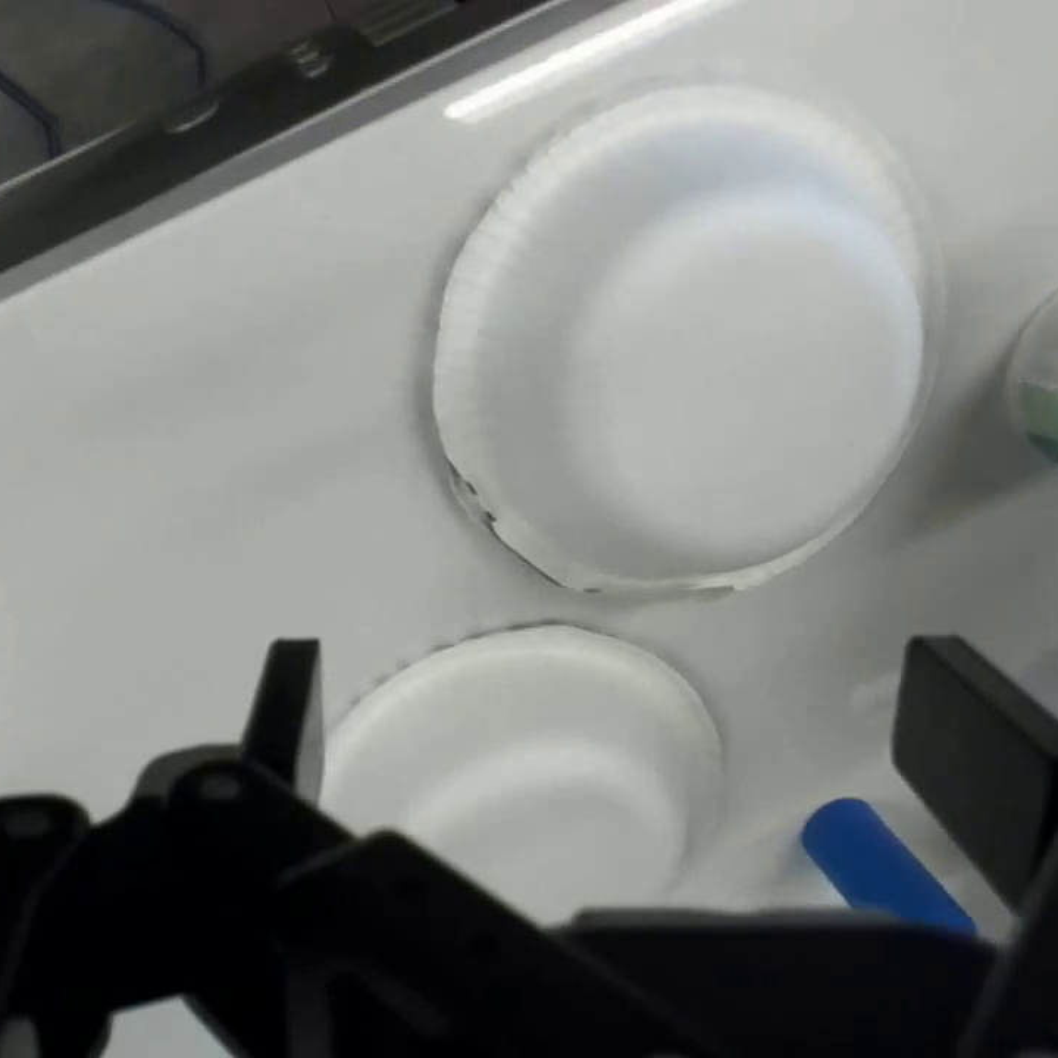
In reality, the round white ribbed dish located at (684, 357) is 130 mm wide.
